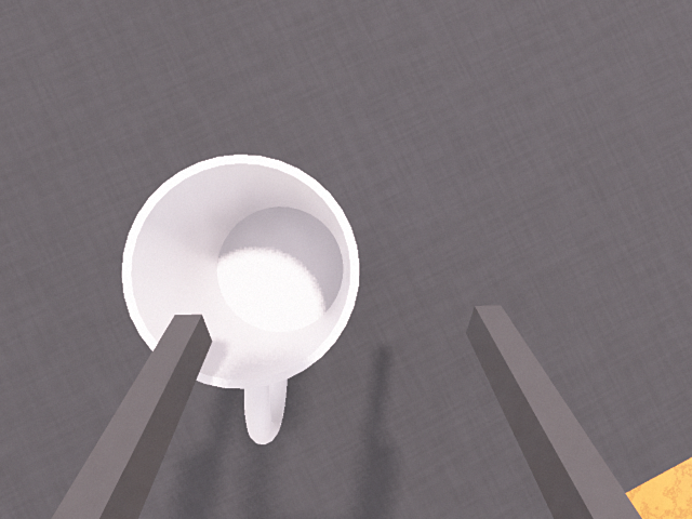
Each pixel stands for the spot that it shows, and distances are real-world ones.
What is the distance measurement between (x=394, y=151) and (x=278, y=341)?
0.138m

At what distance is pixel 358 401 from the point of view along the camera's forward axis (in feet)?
0.635

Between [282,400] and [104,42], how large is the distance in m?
0.246

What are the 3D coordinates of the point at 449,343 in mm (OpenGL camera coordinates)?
(67, -55, -197)

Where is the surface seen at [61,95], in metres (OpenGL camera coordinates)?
(-0.179, 0.103, -0.190)

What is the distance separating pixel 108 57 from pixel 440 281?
0.842 ft

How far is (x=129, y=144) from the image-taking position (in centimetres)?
19.1

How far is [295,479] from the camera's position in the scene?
0.626 ft

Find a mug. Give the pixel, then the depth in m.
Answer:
[244, 274], 0.188 m

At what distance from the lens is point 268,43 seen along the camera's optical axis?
197mm

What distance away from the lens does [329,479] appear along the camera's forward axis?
192 mm

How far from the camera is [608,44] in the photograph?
0.679 ft

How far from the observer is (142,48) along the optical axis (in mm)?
193

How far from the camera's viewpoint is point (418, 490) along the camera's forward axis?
0.637 ft

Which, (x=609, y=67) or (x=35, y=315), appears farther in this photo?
(x=609, y=67)

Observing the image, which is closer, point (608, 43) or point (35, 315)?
point (35, 315)

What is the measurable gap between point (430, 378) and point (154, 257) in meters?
0.171
